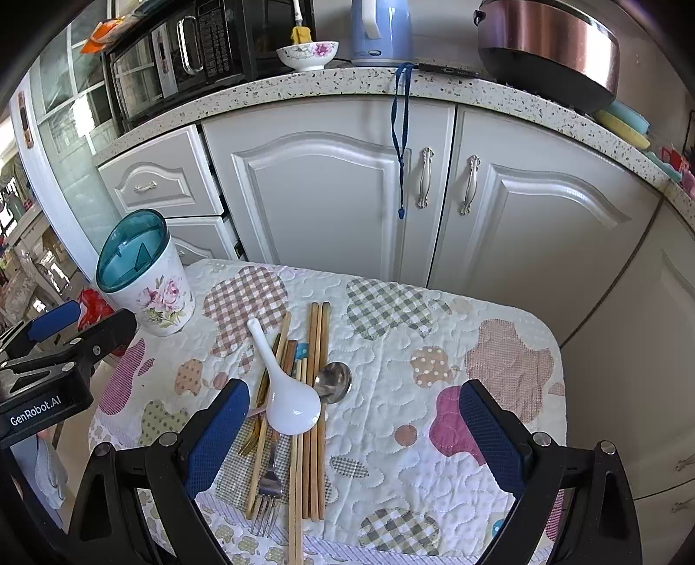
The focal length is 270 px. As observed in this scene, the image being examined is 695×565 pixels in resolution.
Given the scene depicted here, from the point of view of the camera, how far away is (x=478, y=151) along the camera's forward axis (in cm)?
31.1

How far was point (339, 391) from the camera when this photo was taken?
0.232 m

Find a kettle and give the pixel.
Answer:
(380,31)

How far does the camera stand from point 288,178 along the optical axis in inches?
17.06

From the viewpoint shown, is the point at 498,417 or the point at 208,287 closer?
the point at 498,417

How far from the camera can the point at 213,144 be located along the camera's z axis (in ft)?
1.278

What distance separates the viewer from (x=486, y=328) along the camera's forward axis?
29.4 cm

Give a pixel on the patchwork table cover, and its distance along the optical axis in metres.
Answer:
(434, 347), 0.285 metres

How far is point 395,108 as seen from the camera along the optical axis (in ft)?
0.885

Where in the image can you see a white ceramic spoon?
(286, 391)

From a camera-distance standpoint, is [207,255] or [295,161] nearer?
[295,161]

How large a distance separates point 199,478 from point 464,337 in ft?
0.953

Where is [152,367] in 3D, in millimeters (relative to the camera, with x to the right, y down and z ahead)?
(-263, 79, 279)

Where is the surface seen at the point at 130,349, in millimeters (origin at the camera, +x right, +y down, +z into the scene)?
(-328, 61, 297)

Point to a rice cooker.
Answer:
[547, 44]

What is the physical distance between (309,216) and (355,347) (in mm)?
310

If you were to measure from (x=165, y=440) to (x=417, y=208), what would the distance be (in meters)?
0.452

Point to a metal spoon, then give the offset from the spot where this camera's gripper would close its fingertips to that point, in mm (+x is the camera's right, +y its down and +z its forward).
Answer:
(333, 383), offset (-17, 31, 106)

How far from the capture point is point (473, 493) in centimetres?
18.5

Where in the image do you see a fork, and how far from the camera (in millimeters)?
(267, 491), 196 millimeters

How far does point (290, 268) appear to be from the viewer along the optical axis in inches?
14.72

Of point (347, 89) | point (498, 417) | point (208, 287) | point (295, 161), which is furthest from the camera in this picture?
point (295, 161)

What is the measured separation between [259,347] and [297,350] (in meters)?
0.042
